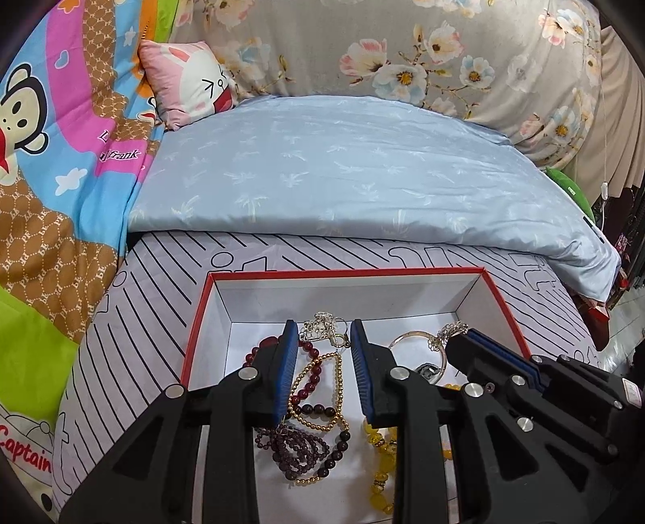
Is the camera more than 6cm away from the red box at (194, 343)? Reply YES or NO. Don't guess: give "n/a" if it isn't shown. YES
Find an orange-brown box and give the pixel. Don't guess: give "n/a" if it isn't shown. n/a
